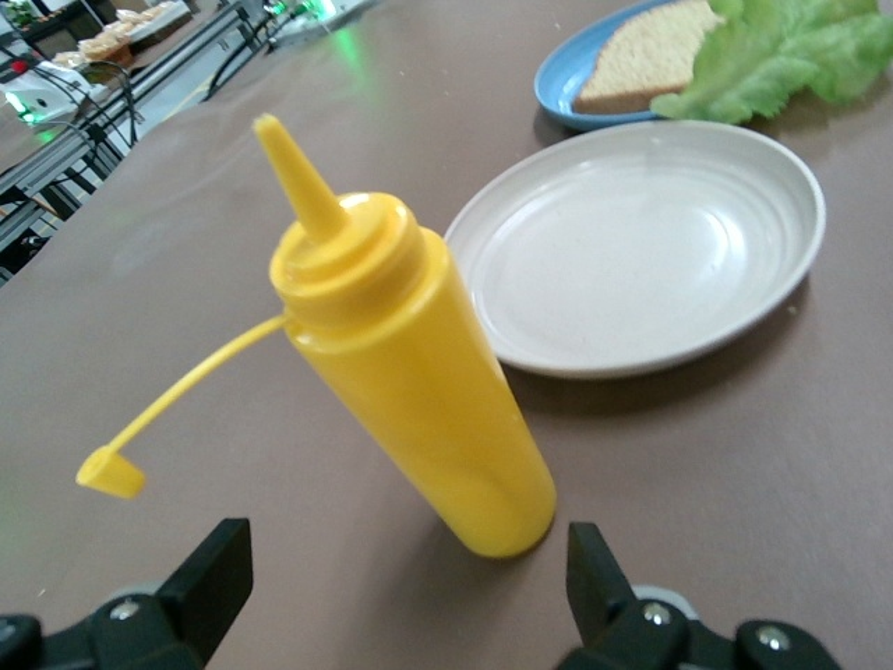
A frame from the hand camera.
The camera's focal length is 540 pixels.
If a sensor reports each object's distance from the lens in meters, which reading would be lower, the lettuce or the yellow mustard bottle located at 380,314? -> The yellow mustard bottle.
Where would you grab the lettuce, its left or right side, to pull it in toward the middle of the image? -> Left.
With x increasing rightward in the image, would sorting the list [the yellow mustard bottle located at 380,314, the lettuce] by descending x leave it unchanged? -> No.
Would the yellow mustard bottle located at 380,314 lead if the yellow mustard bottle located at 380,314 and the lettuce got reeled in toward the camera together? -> Yes.
